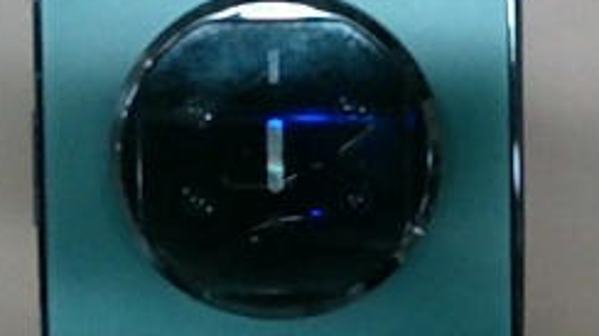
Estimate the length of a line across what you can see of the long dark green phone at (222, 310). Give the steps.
True size ≈ 6.6 cm
Edges: (45, 310), (516, 310)
Size in the image = 516 − 45 = 471 px
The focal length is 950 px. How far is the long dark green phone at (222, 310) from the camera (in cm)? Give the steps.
Depth = focal length × true size ÷ size in the image = 950 × 6.6 ÷ 471 = 13.3 cm
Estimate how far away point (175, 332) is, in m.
0.133
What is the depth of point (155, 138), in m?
0.128
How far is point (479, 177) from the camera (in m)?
0.130
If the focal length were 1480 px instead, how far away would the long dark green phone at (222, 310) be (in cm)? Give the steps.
Depth = focal length × true size ÷ size in the image = 1480 × 6.6 ÷ 471 = 20.7 cm
